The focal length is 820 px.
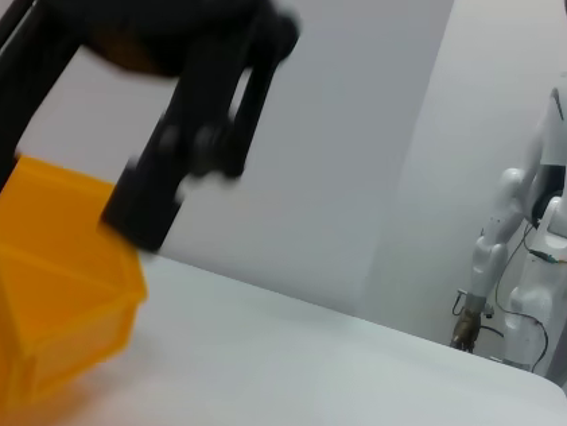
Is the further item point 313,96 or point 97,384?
point 313,96

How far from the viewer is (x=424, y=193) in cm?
252.8

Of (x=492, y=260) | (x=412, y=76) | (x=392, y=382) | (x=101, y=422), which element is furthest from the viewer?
(x=492, y=260)

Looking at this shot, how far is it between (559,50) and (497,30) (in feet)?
0.597

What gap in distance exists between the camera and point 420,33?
79.4 centimetres

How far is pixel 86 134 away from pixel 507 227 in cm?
167.7

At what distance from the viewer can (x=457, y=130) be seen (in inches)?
98.18

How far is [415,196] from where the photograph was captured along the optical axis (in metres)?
2.532

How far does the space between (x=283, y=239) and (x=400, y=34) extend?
225mm

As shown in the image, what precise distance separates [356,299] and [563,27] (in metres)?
1.855

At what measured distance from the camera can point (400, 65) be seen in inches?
31.46

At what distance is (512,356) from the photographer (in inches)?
71.73

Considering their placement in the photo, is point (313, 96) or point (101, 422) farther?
point (313, 96)

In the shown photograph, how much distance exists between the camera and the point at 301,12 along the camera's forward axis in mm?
802

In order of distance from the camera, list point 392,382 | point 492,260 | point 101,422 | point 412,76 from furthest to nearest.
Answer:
point 492,260
point 412,76
point 392,382
point 101,422

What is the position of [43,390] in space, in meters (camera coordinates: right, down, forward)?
(-0.121, 0.090, 0.405)

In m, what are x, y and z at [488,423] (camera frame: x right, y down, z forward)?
(0.152, 0.158, 0.621)

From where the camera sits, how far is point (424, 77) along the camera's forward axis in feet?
2.615

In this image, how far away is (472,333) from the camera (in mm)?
2397

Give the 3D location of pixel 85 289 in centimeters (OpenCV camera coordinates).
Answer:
(-12.2, 4.7, 49.9)

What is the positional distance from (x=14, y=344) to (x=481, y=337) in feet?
7.182

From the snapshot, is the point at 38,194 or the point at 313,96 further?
the point at 313,96

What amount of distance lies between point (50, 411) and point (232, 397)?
0.132 m
